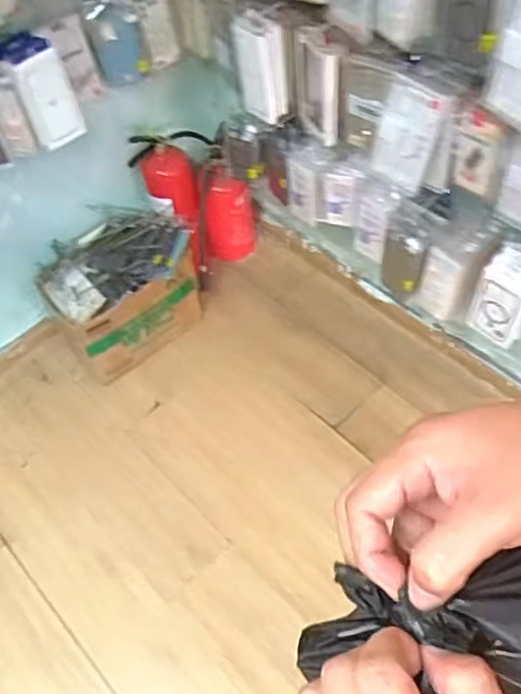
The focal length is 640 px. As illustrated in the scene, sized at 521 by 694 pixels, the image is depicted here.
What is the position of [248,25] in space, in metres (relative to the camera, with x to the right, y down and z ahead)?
(-0.023, -0.611, 1.234)

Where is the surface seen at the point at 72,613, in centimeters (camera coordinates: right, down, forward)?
(-40.1, 56.8, 134.0)

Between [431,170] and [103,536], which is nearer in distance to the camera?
[431,170]

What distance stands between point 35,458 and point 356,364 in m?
0.854

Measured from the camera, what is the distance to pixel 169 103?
68.70 inches

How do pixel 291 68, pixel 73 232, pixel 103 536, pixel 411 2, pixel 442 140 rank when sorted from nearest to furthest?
1. pixel 411 2
2. pixel 442 140
3. pixel 291 68
4. pixel 103 536
5. pixel 73 232

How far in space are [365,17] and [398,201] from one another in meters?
0.342

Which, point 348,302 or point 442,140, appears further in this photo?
point 348,302

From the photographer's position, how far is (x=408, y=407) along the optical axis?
158.6 centimetres

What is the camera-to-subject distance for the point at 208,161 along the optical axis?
70.34 inches

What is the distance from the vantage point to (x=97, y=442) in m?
1.614

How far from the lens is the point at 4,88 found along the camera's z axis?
1.254 meters

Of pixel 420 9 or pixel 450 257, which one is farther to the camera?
pixel 450 257

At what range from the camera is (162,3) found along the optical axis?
139.0 cm

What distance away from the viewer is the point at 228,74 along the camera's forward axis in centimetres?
149.1

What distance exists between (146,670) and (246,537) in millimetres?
343

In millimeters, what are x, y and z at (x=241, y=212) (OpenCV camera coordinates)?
(-55, -382, 1829)

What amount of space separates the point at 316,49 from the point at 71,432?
1067 mm

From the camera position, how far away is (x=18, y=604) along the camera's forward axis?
136.1cm

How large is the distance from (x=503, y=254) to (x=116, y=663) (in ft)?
3.573

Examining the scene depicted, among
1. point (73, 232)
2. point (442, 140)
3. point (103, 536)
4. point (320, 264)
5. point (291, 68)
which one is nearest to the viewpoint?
point (442, 140)

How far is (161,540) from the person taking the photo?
1444mm

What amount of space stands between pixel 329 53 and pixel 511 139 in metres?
0.356
